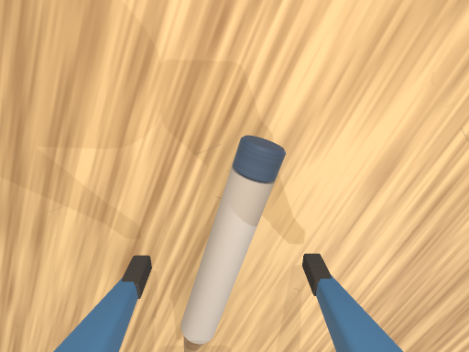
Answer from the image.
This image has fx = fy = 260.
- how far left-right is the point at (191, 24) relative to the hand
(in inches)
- Maybe 0.4 in left.
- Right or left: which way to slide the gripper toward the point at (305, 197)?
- Right, judging by the image.
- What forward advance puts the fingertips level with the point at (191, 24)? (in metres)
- Approximately 0.012 m.
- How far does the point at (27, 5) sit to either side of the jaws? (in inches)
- Close to 2.6 in left.
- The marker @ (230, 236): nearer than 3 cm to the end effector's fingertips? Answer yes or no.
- yes
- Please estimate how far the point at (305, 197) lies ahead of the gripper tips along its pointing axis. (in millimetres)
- 9 mm more.
